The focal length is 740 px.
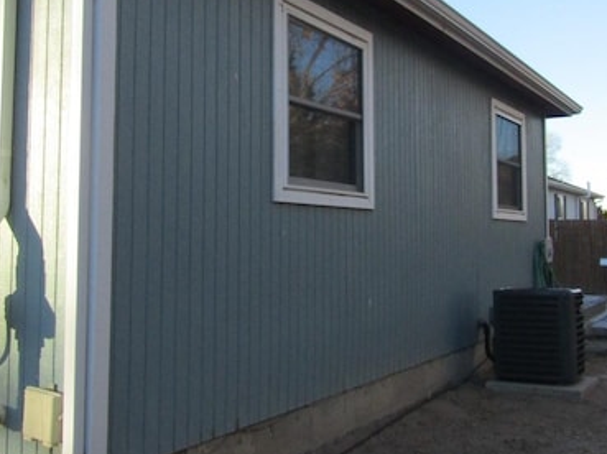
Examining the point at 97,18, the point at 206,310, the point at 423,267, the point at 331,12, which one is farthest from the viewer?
the point at 423,267

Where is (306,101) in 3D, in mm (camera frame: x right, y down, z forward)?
(21, -799, 4629)

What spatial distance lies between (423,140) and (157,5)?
3227 millimetres

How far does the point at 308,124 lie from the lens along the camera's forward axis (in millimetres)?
4683

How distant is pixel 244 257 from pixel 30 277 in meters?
1.16

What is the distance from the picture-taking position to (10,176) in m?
3.35

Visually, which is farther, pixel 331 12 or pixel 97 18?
pixel 331 12

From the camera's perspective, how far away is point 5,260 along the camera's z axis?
3372 millimetres

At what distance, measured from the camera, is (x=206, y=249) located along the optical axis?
12.2 feet

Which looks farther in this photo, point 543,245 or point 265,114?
point 543,245

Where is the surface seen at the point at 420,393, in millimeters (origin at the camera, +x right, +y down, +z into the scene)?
(947, 1349, 6036)

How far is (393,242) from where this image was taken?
565 centimetres

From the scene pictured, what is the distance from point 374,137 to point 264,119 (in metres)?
1.35

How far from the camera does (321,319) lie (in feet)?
15.5

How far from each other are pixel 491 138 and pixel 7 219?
18.1ft

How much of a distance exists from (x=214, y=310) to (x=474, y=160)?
167 inches

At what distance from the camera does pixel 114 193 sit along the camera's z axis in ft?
10.5

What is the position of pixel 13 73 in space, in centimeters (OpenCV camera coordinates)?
(-134, -71, 338)

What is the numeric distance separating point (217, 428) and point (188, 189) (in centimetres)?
122

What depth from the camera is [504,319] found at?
6.56 metres

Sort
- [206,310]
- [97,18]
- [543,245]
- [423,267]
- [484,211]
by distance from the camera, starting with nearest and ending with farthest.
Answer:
[97,18]
[206,310]
[423,267]
[484,211]
[543,245]

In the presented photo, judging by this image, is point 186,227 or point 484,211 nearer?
point 186,227

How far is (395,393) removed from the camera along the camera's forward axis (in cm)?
562
